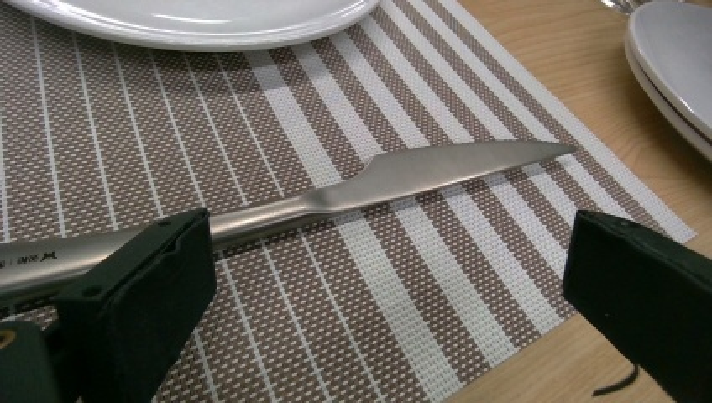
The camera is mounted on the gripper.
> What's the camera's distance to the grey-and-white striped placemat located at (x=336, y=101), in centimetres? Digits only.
16.0
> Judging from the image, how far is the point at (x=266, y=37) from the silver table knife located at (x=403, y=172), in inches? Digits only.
3.0
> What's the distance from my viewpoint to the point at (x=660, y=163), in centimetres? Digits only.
18.6
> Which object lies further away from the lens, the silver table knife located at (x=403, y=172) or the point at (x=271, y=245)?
silver table knife located at (x=403, y=172)
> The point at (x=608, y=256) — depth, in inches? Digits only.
3.0
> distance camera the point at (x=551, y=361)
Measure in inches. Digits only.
4.5
